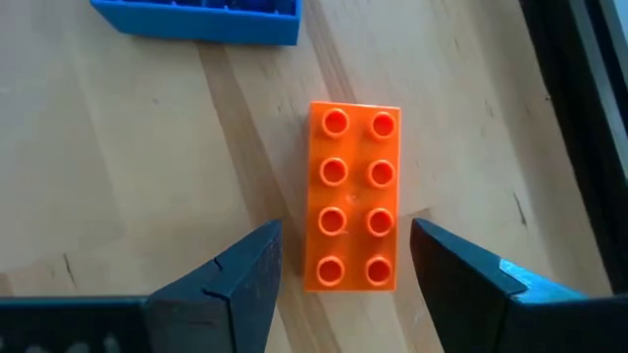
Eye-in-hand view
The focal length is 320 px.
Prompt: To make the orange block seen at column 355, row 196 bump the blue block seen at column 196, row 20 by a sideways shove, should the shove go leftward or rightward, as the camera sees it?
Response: leftward

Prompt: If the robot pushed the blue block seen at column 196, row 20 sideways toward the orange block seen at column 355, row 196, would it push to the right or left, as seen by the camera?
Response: right

